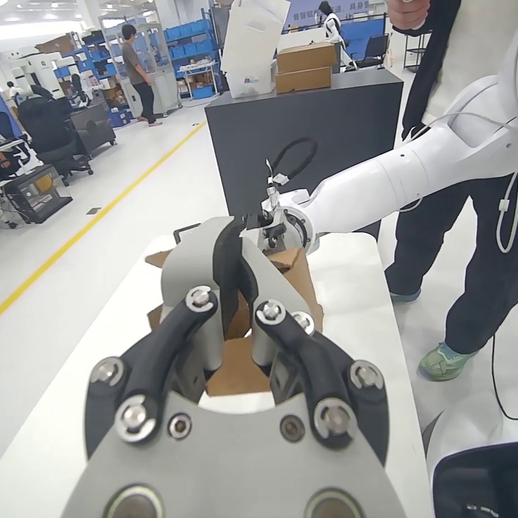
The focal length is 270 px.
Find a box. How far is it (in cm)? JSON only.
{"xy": [307, 79], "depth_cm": 98.2}
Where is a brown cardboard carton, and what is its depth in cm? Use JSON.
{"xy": [317, 55], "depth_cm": 93.1}
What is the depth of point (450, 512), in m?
0.501
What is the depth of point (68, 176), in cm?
357.5
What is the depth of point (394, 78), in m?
0.913
